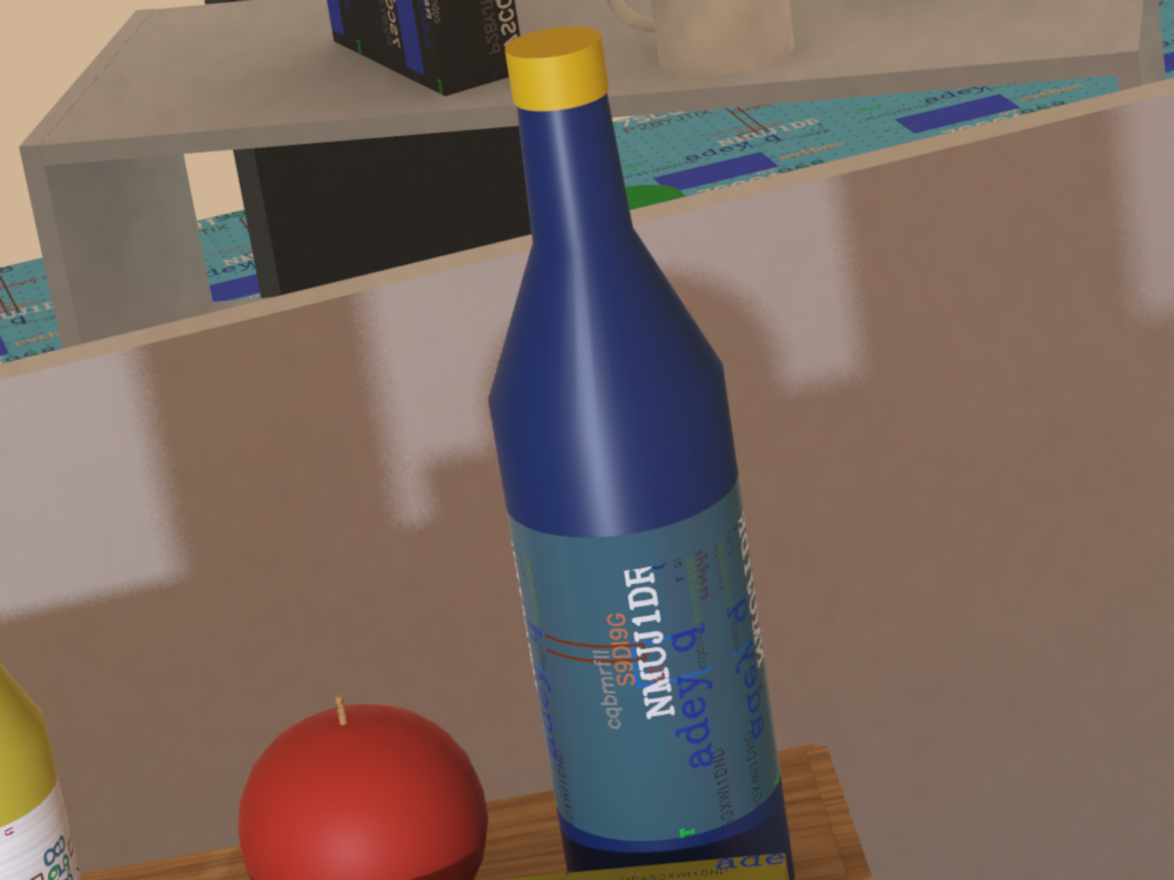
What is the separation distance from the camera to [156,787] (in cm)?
178.3

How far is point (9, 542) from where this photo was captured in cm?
172.0

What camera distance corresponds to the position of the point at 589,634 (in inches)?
47.65

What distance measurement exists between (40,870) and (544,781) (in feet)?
2.283

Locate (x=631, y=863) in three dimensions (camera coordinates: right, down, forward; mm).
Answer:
(15, 139, 1243)

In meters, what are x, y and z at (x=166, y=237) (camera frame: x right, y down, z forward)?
(-0.305, -0.147, 2.761)

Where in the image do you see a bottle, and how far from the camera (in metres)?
(625, 510), 1.190 metres

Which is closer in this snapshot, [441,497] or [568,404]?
[568,404]

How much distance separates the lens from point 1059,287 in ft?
6.021

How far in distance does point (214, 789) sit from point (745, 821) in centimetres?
59.5

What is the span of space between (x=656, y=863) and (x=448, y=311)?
549 millimetres

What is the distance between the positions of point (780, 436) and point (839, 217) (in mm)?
111

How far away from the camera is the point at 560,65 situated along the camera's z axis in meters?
1.156

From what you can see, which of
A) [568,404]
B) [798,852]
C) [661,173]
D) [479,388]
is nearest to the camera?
[568,404]

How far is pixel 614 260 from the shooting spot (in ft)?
3.875

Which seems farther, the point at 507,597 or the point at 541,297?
the point at 507,597

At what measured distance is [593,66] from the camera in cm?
116.2

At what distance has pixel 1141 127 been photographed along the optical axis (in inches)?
71.60
